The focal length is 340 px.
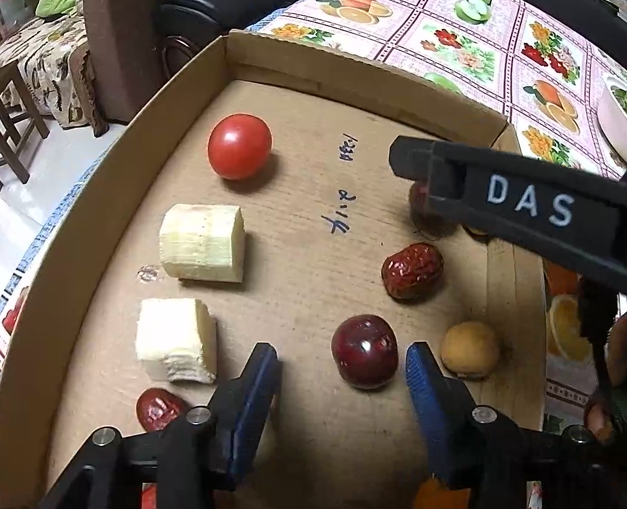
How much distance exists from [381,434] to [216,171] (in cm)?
14.4

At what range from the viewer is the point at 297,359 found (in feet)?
0.448

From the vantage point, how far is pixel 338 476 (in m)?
0.115

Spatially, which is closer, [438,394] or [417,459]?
[438,394]

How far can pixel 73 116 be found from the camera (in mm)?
1183

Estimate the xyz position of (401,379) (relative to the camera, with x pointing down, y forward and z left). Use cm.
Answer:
(5.5, 13.7, -3.8)

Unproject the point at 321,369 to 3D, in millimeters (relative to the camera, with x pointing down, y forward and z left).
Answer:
(48, 135, -3)

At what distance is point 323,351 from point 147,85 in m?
1.394

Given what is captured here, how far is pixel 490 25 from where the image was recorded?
1.012 ft

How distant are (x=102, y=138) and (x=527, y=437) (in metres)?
1.619

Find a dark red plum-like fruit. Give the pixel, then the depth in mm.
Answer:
[364, 351], 119 mm

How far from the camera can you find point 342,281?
15.5 cm

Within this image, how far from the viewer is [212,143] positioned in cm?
15.4

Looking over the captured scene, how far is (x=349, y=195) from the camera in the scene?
0.178 metres

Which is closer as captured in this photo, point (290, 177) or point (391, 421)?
point (391, 421)

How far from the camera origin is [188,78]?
17.2 cm

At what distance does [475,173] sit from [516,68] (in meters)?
0.365

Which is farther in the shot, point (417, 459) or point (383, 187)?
point (383, 187)

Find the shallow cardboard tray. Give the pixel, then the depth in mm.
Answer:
[102, 211], 137 mm
